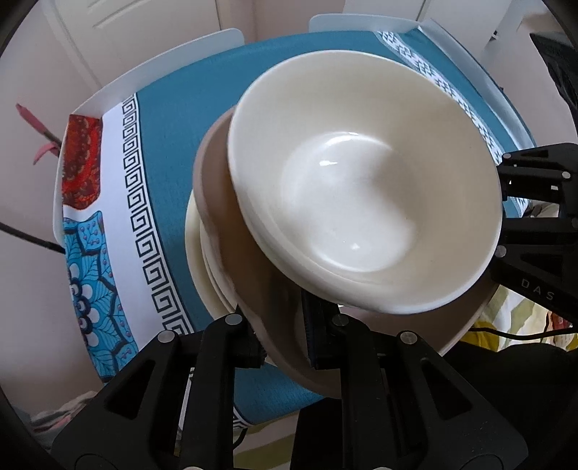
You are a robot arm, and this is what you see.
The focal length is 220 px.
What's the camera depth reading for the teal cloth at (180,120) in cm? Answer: ~18.8 centimetres.
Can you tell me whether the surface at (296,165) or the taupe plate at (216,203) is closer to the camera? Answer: The taupe plate at (216,203).
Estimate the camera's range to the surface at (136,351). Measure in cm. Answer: ~12.7 centimetres.
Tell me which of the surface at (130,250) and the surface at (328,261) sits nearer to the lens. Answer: The surface at (328,261).
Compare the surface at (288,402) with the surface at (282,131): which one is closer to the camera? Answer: The surface at (282,131).
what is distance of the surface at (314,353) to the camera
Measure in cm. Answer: ~6.4 centimetres.
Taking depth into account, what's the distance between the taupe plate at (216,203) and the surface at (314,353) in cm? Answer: ~6.2 centimetres.
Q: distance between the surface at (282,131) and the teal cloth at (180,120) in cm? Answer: ~15.0 centimetres.
